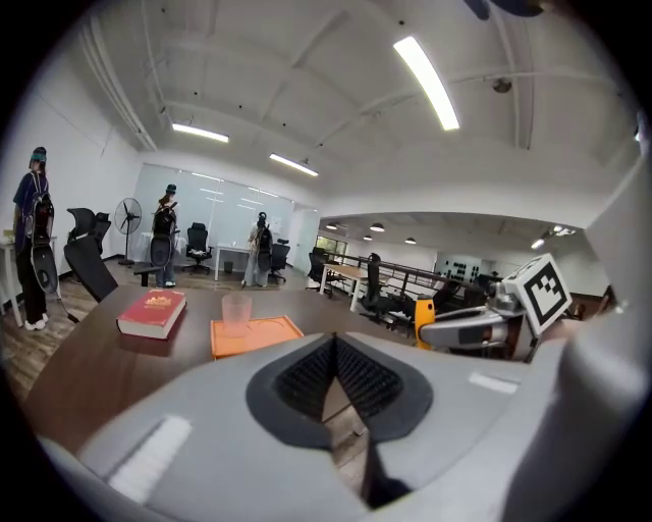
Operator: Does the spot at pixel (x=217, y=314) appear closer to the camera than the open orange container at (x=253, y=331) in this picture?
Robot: No
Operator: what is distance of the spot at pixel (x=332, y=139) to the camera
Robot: About 3.12 m
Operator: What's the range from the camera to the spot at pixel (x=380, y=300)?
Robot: About 2.21 m
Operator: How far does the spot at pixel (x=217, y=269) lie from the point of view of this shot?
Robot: About 2.90 m
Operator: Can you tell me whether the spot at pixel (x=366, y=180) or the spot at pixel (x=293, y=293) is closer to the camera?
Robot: The spot at pixel (x=293, y=293)
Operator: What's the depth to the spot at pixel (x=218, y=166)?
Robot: About 2.96 m
